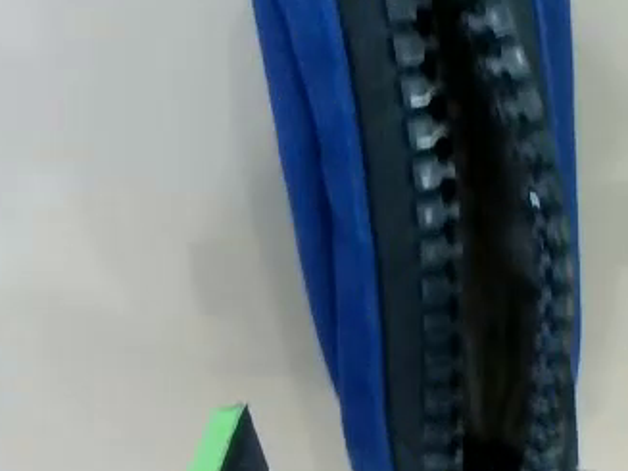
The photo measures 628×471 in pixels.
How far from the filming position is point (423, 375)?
14.4 centimetres

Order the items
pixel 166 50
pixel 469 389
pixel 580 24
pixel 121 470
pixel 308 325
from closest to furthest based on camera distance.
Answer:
1. pixel 469 389
2. pixel 580 24
3. pixel 166 50
4. pixel 308 325
5. pixel 121 470

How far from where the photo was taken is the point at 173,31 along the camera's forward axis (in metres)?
0.226

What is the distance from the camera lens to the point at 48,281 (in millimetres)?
261

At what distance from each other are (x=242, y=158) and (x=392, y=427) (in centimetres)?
11.5

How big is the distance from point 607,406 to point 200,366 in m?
0.157

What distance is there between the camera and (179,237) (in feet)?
0.811

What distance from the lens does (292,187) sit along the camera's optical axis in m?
0.157

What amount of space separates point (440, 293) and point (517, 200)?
25mm

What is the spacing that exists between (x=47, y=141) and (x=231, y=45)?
0.259 ft

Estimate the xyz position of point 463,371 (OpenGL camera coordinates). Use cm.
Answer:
(3.1, -2.9, -14.4)

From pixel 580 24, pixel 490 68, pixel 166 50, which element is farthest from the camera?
pixel 166 50

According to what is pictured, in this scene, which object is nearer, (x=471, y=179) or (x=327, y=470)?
(x=471, y=179)

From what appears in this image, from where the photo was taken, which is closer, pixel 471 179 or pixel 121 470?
pixel 471 179

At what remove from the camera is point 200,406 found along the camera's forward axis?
26.8 cm

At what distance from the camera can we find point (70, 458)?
0.941 feet

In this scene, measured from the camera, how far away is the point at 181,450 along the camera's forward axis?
0.276m

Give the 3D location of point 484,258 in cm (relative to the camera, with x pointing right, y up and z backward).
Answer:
(3.3, -0.5, -13.4)

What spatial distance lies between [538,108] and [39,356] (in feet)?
0.752

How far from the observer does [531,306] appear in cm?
13.2

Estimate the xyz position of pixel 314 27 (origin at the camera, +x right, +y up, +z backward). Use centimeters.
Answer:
(-0.1, 3.9, -12.9)

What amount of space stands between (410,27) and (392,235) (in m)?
0.040
